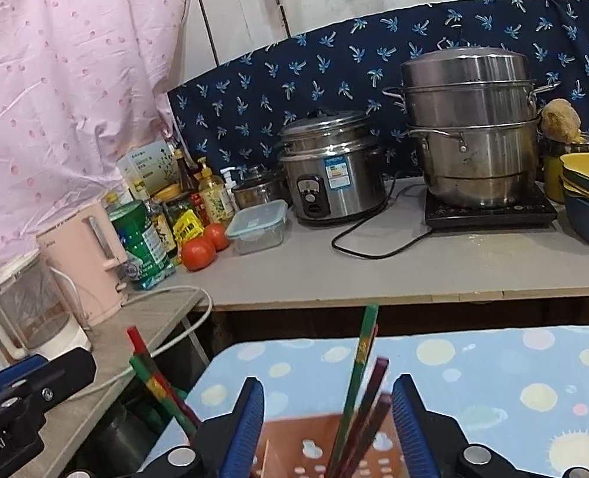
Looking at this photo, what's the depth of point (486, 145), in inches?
23.5 in or so.
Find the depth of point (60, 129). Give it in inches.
The depth is 32.1 in.
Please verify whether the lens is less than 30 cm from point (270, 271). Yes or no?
No
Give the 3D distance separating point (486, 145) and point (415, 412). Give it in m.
About 0.643 m, straight-line.
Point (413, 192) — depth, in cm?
98.7 cm or so.
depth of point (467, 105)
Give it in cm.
It's roughly 58.5 cm from the lens.
